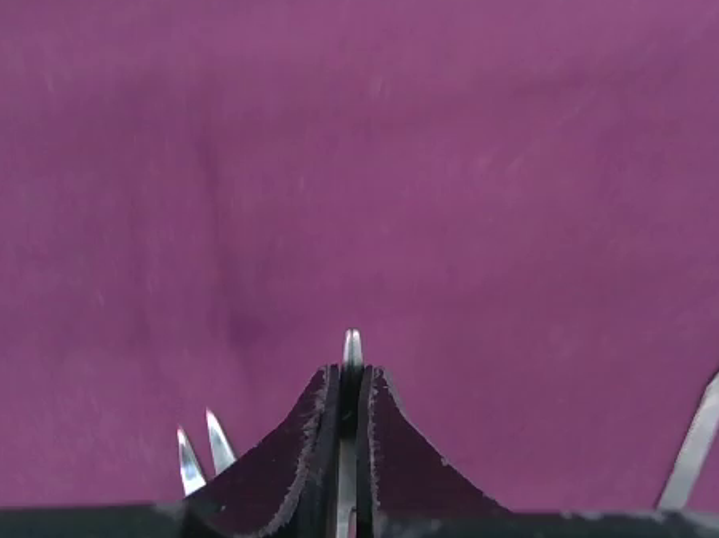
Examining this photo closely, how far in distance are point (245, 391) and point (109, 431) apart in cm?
4.8

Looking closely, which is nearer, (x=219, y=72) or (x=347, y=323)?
(x=219, y=72)

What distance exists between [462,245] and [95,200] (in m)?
0.11

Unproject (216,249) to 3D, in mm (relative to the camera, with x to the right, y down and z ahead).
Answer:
(-45, -6, 197)

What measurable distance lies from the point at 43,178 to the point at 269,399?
0.323 ft

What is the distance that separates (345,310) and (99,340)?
0.08 m

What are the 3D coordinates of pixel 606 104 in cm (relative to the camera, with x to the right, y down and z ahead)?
(7.7, -5.1, 19.0)

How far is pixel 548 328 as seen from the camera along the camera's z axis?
0.21 meters

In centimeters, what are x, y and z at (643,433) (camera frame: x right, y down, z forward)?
(10.4, 6.1, 22.3)

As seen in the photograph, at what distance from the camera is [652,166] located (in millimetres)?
196

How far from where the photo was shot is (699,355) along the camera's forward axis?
0.705ft

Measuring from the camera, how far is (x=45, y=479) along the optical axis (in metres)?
0.22

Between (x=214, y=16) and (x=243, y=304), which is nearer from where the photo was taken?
(x=214, y=16)

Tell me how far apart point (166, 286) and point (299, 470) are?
0.415ft

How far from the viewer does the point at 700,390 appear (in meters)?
0.22

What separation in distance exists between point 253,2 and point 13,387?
0.474 feet

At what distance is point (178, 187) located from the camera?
192 millimetres

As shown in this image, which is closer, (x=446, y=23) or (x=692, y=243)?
(x=446, y=23)

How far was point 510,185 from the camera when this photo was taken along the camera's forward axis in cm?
19.6

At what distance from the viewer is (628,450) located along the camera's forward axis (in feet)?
0.74

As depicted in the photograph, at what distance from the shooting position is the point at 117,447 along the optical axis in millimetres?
215
